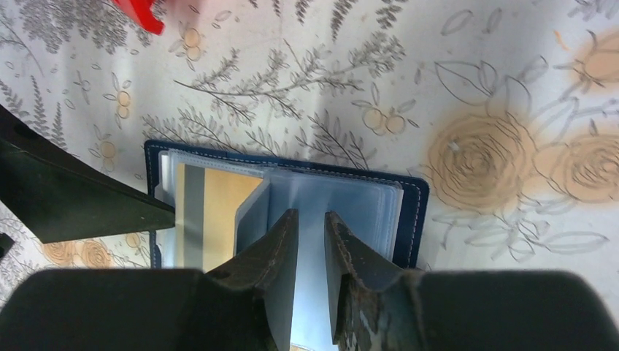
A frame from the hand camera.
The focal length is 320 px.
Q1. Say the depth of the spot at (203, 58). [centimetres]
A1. approximately 16.6 cm

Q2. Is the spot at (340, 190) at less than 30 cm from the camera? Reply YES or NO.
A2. YES

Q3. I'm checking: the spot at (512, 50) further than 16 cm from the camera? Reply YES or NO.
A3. NO

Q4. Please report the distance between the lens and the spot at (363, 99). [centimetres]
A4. approximately 14.3 cm

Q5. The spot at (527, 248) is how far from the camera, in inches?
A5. approximately 5.2 in

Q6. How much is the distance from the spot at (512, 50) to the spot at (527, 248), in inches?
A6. approximately 3.2 in

